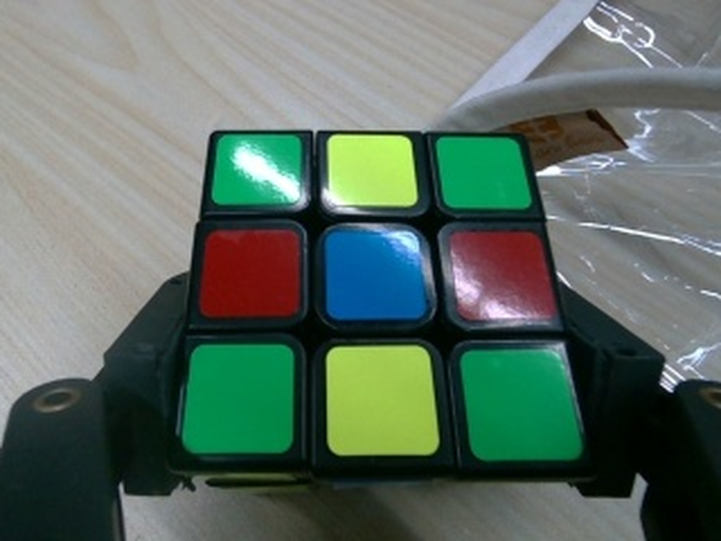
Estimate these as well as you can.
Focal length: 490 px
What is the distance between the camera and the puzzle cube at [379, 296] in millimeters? Approximately 64 millimeters
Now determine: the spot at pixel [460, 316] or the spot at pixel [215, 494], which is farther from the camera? The spot at pixel [215, 494]
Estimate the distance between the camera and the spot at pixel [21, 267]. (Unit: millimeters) Approximately 130 millimeters
